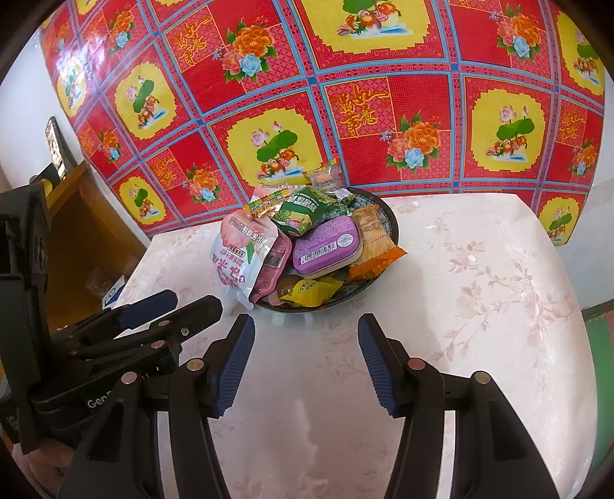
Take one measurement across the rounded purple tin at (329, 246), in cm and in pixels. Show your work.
Real size: about 5.9 cm
Opposite edges: (293, 266), (359, 232)
Size in the image = sqrt((359 - 293)^2 + (266 - 232)^2) = 74 px
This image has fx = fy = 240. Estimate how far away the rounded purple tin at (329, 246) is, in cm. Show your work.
Depth = focal length * real size / size in the image = 240 * 5.9 / 74 = 19.1 cm
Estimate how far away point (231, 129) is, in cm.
24.5
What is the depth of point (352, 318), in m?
0.185
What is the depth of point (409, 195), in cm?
27.4
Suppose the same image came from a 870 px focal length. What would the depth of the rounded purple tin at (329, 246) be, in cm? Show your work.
Depth = focal length * real size / size in the image = 870 * 5.9 / 74 = 69.4 cm
